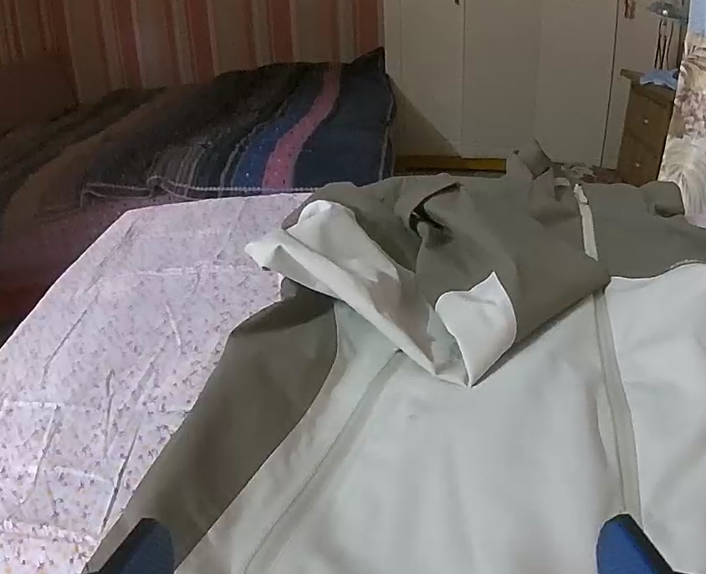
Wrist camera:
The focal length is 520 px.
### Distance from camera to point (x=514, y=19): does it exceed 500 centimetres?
no

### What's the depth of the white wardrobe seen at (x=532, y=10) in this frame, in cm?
about 225.1 centimetres

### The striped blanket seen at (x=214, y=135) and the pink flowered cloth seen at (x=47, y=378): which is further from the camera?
the striped blanket

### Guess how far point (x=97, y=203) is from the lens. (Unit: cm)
about 145.5 centimetres

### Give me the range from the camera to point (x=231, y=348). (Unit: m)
about 0.331 metres

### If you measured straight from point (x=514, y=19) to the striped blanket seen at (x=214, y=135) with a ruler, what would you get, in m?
about 1.652 metres

